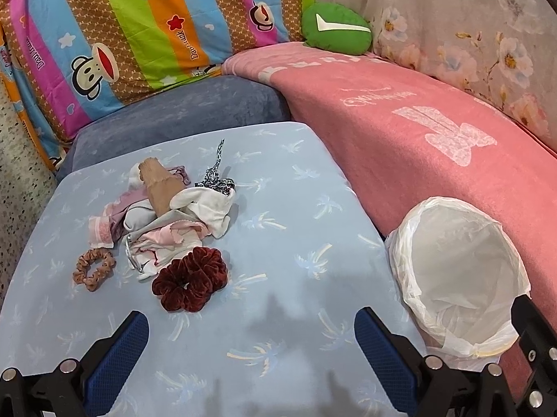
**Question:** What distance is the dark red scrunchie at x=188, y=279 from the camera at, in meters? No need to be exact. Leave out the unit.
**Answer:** 0.27

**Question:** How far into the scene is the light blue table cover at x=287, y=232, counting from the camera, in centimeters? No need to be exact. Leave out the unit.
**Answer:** 32

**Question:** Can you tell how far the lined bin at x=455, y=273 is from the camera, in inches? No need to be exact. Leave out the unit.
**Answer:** 14

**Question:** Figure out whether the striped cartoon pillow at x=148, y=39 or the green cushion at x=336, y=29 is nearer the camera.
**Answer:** striped cartoon pillow

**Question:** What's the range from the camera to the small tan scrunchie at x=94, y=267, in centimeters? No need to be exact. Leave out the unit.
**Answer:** 33

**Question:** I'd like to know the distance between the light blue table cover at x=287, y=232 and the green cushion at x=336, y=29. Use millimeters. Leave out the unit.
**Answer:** 1134

